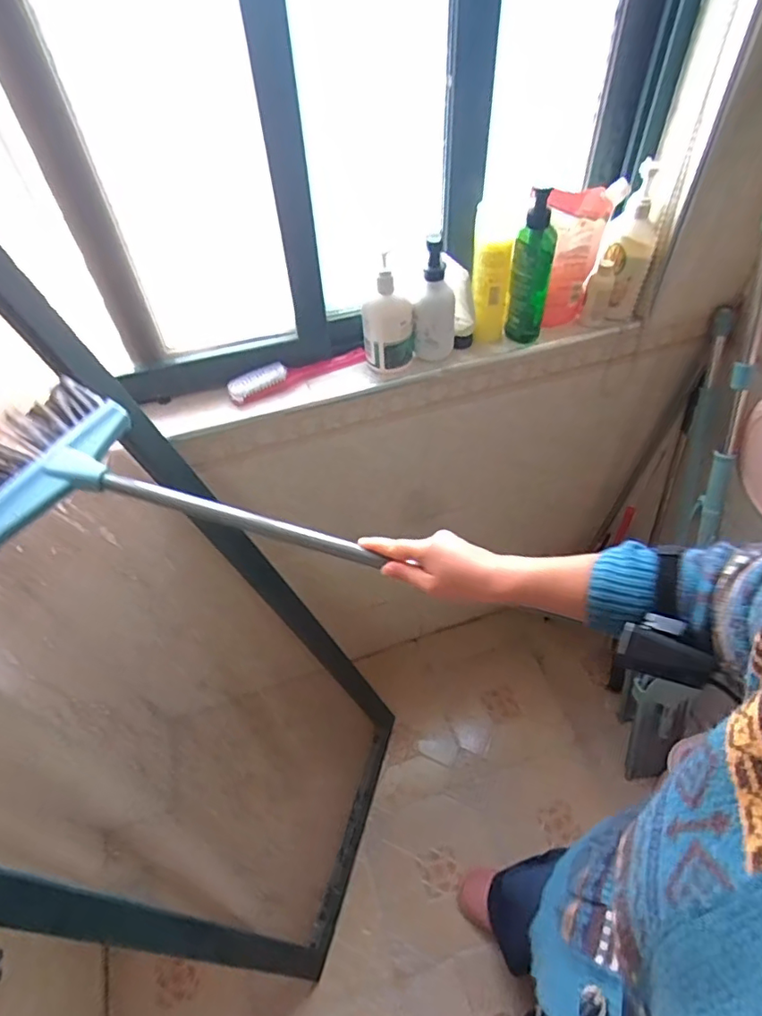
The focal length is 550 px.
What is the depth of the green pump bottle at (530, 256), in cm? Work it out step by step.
Edges: (545, 188), (518, 343)
Real span ≈ 25.2 cm
Span in the image = √((545 - 518)² + (343 - 188)²) = 157 px
Distance from the camera = focal length × real span / span in the image = 550 × 25.2 / 157 = 88.3 cm
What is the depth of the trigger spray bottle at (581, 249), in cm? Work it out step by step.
Edges: (601, 187), (542, 328)
Real span ≈ 24.4 cm
Span in the image = √((601 - 542)² + (328 - 187)²) = 153 px
Distance from the camera = focal length × real span / span in the image = 550 × 24.4 / 153 = 87.7 cm
